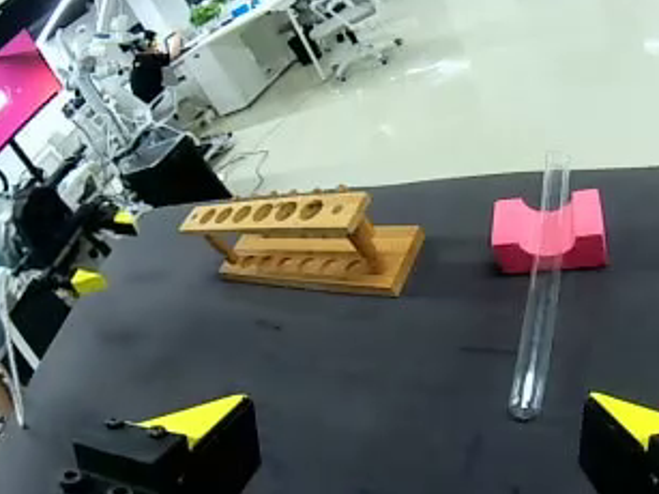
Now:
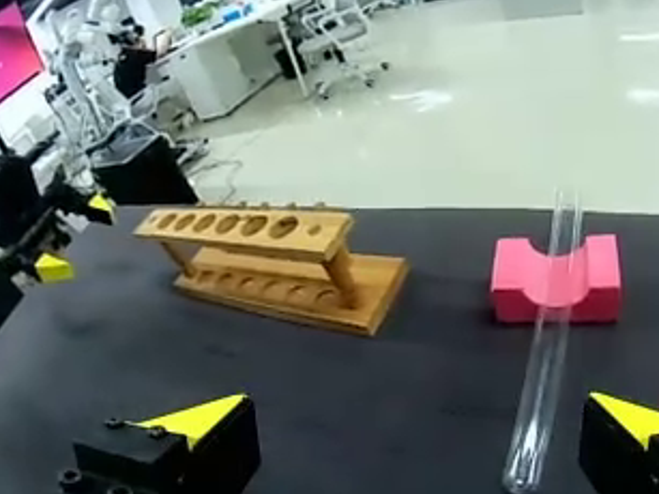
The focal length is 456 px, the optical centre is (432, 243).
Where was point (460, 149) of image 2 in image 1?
[480, 116]
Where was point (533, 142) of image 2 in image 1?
[550, 103]
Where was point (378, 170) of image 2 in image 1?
[402, 145]
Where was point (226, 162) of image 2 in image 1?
[252, 152]
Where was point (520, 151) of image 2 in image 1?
[538, 113]
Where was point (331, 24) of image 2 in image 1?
[340, 7]
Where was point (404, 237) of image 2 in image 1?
[419, 207]
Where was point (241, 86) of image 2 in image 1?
[258, 77]
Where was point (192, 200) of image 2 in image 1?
[224, 195]
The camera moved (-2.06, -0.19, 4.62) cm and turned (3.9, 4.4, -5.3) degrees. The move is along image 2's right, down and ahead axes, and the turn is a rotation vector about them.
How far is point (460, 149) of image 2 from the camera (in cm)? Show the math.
Same point in image 1: (480, 116)
Lens distortion: small
Corrected for the turn = (480, 116) rotated by (-3.9, -4.4, 5.3) degrees = (454, 153)
Shift in x = 454 - 460 = -6 px, too small to triangulate
Depth ~ 212.3 cm
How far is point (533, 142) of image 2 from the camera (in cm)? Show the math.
Same point in image 1: (550, 103)
Lens distortion: too large to triangulate
Depth ~ 201.8 cm
